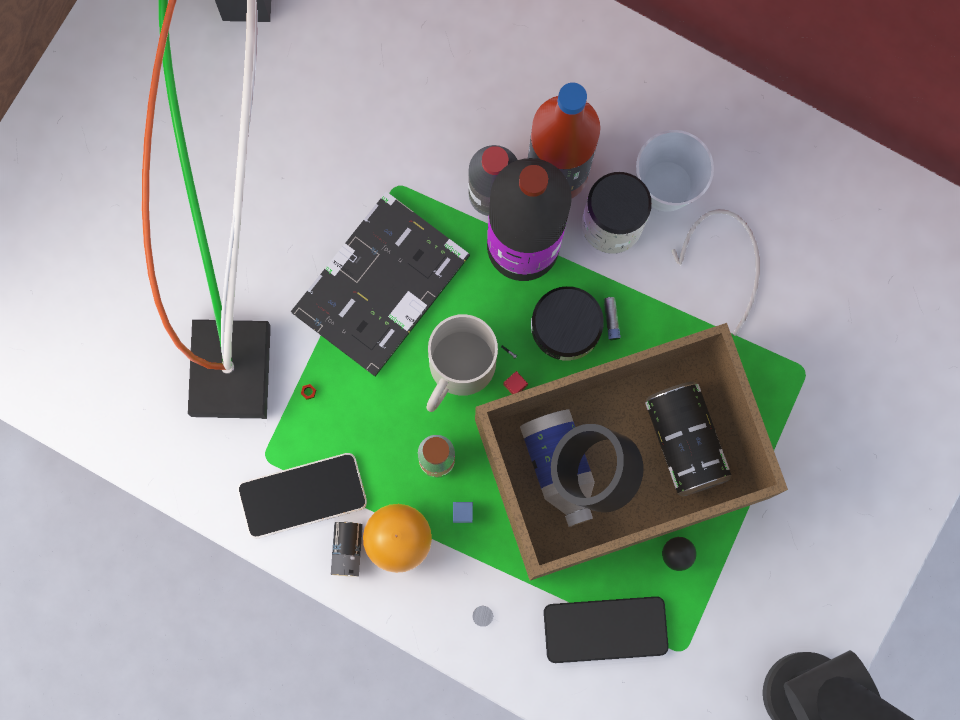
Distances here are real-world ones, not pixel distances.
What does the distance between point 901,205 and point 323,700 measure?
135.2cm

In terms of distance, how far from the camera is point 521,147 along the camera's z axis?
2184mm

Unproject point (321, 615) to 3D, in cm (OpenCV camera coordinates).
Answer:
(-26.6, 42.9, 301.2)

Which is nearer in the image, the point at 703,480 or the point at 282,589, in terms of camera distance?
the point at 703,480

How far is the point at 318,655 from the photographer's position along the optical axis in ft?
9.85

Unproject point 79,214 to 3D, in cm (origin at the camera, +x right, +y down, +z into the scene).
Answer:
(-48.3, -17.6, 216.4)

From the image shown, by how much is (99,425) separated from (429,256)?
0.44 meters

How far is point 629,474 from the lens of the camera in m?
1.98

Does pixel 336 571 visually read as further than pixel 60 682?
No

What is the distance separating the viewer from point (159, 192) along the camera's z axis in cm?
217.0

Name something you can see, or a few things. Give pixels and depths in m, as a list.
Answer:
- battery [346, 549]: 2.071 m

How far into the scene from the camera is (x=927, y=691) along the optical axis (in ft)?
9.86

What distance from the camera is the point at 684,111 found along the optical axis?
7.196 feet

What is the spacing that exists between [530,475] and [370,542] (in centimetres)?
21.1

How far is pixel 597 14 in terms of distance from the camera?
2212 mm

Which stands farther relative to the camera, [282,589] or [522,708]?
[282,589]

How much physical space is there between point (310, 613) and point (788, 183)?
4.069 ft

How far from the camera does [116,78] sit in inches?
86.30
